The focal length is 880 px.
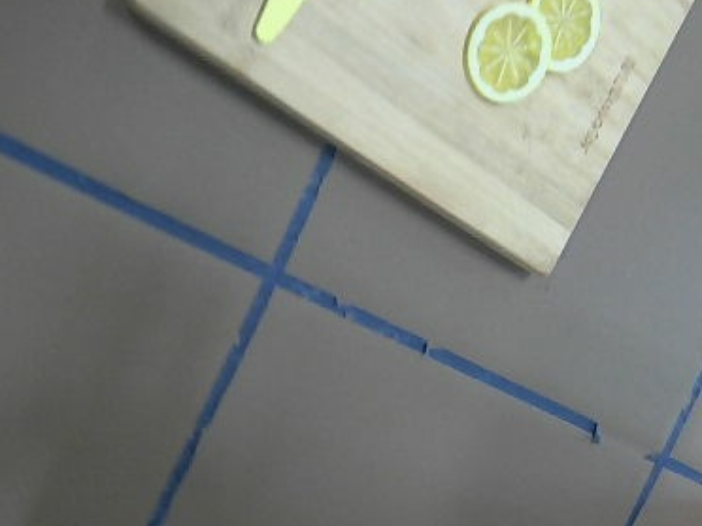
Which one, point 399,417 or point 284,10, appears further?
point 399,417

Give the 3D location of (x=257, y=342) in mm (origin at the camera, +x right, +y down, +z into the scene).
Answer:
(-57, 49, 535)

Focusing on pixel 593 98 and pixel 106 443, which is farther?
pixel 593 98

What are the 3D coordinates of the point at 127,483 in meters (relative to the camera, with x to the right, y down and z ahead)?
(-0.133, 0.131, 0.512)

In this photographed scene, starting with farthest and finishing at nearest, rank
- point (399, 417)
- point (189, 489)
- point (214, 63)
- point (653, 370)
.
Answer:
point (653, 370)
point (399, 417)
point (189, 489)
point (214, 63)

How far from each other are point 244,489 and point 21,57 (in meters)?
0.287

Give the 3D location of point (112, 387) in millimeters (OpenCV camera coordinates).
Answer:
(-137, 71, 496)

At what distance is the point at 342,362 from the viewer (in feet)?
1.859

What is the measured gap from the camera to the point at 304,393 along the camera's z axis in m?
0.557

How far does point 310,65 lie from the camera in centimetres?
50.2

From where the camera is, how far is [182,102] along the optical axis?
48.6 centimetres

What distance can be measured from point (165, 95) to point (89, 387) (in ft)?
0.554

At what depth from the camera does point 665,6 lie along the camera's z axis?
61.8cm

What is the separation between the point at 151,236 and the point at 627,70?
0.344m

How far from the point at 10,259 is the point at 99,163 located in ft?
0.227

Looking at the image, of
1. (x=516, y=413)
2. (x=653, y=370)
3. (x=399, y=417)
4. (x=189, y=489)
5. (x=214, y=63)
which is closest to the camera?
(x=214, y=63)

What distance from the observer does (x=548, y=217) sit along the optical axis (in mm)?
608

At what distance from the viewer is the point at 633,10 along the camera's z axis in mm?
605

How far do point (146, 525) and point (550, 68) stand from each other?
1.263 feet

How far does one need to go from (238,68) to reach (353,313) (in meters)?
0.172

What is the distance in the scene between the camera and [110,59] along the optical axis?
1.521ft

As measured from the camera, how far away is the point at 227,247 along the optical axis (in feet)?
1.688

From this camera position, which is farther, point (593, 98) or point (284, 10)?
point (593, 98)
